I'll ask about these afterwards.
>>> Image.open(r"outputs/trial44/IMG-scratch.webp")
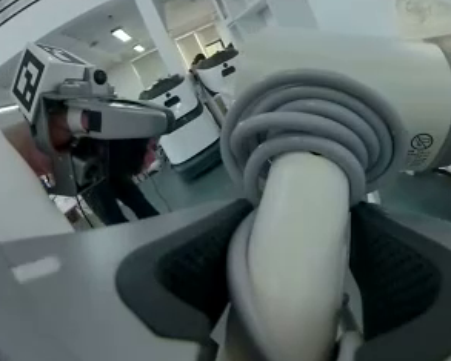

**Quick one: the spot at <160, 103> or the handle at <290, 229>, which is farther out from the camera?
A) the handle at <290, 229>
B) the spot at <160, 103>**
B) the spot at <160, 103>

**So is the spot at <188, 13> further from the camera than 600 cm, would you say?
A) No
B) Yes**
A) No

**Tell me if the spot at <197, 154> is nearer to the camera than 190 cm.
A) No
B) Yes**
A) No

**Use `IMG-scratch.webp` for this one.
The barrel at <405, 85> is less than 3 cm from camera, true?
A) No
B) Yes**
A) No

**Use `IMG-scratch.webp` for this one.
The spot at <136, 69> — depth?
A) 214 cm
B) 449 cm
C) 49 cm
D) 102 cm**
B) 449 cm

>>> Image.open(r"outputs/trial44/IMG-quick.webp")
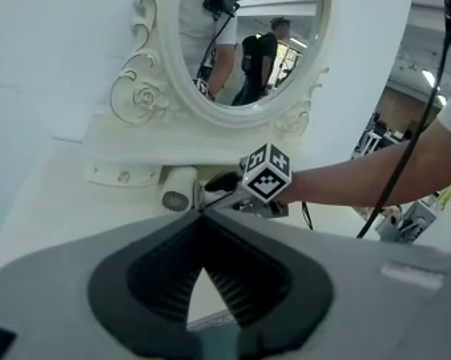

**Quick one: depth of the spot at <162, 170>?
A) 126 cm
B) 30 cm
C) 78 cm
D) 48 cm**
D) 48 cm

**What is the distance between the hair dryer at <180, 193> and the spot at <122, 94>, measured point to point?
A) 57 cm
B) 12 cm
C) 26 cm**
C) 26 cm

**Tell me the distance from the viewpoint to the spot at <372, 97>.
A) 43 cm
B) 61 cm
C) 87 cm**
C) 87 cm

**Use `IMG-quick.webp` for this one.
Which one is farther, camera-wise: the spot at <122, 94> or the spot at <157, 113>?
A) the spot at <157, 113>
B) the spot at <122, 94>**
A) the spot at <157, 113>

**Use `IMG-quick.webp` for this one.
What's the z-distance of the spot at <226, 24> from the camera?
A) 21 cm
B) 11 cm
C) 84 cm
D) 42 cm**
D) 42 cm

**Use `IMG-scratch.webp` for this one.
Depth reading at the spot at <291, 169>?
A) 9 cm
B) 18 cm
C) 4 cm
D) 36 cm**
A) 9 cm

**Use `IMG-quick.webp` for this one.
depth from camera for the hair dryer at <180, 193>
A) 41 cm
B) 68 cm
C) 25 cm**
A) 41 cm

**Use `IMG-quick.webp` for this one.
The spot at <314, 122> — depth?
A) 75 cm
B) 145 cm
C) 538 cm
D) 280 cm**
A) 75 cm

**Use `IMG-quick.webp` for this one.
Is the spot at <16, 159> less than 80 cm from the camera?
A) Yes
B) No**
A) Yes

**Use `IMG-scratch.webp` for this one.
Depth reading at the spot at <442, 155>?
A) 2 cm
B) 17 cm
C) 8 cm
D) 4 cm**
C) 8 cm

